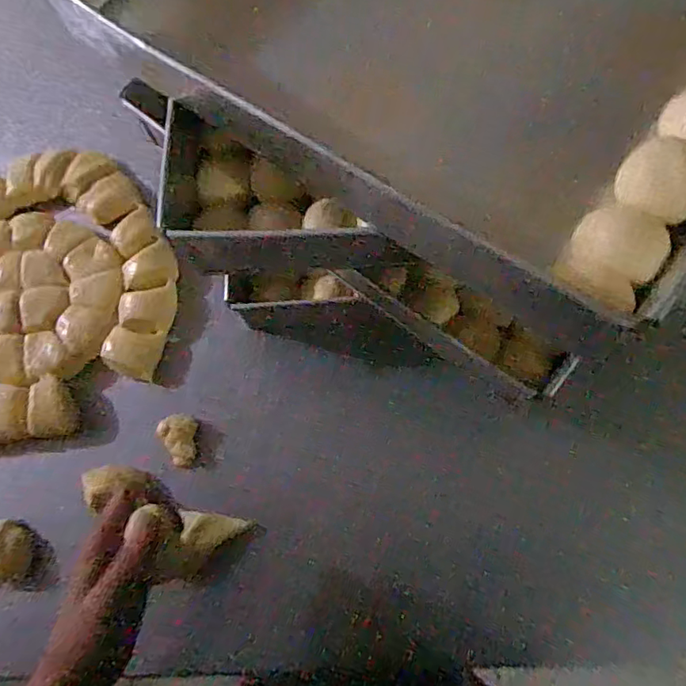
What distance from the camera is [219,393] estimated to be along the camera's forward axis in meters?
0.502

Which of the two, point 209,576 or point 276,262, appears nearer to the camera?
point 209,576

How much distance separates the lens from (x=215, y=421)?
1.602 feet

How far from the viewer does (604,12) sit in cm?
54.7

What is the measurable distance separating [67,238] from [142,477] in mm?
253

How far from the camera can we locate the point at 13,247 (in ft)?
1.768

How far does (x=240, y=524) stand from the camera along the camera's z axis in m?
0.456

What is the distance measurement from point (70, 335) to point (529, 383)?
0.402 m

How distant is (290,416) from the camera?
0.483 meters

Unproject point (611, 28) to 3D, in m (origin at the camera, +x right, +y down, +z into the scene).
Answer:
(0.273, -0.320, 0.551)

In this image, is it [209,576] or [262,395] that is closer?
[209,576]

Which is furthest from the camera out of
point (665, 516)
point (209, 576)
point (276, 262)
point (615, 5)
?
point (615, 5)

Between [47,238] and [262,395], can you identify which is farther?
[47,238]

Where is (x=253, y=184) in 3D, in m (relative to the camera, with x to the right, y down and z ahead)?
(-0.063, -0.110, 0.378)

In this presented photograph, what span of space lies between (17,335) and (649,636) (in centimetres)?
55.1

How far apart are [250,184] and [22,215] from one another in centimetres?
31.6

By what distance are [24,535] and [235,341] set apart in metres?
0.243

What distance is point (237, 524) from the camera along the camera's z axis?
1.493 feet

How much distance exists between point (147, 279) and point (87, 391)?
11.9cm

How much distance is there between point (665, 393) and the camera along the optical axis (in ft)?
1.146

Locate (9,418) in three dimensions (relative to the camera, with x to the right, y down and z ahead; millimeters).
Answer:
(-304, 69, 493)

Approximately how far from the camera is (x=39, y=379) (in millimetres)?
490

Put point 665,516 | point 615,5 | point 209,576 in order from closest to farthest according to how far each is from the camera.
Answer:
point 665,516 < point 209,576 < point 615,5
